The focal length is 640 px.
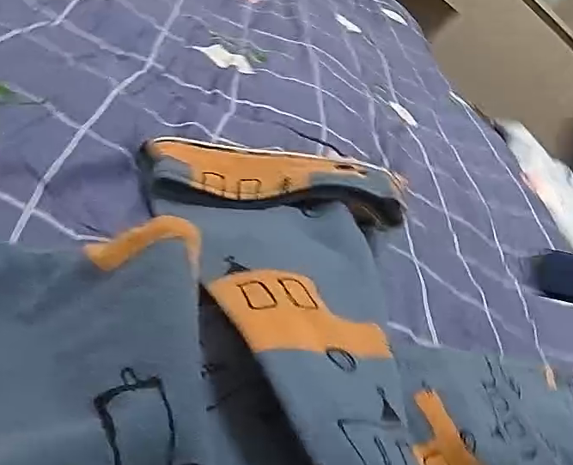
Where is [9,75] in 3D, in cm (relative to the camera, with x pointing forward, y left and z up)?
(27.3, 13.0, 7.6)

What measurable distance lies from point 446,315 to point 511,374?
0.052 m

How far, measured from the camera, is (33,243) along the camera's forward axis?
21.4cm

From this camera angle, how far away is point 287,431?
0.599 ft

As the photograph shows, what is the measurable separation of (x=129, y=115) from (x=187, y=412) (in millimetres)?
218

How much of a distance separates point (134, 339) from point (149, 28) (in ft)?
1.125

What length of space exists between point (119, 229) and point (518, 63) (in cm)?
184.3

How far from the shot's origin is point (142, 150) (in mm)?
298

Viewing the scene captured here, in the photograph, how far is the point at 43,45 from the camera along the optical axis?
0.319 metres

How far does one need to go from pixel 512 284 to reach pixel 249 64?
0.266m

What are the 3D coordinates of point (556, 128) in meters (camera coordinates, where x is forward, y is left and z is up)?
(1.963, -0.866, 0.366)

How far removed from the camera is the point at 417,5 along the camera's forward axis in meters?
1.811

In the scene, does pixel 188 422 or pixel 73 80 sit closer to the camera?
pixel 188 422

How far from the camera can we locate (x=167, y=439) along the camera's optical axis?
134 millimetres

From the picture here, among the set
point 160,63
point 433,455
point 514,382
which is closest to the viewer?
point 433,455

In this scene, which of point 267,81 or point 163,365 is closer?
point 163,365

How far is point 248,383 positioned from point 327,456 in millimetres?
41

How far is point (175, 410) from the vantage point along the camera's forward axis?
0.138 m

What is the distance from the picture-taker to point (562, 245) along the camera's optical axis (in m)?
0.582

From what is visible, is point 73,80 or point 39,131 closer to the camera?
point 39,131

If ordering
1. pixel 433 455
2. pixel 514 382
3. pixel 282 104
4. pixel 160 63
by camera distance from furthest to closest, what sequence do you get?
pixel 282 104
pixel 160 63
pixel 514 382
pixel 433 455

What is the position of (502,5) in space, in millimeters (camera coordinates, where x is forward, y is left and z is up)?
(1741, -603, 690)

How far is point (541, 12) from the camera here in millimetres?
1768
